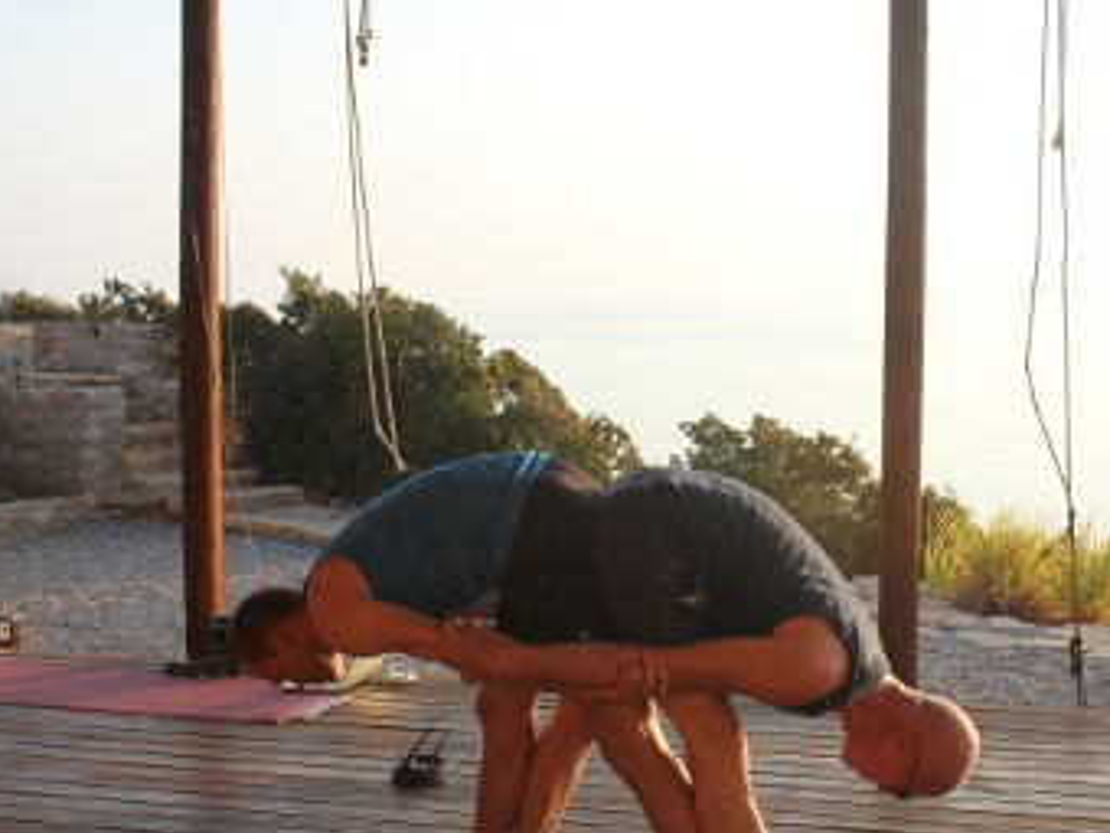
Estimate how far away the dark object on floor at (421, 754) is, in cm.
377.5
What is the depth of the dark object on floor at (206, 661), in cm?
493.0
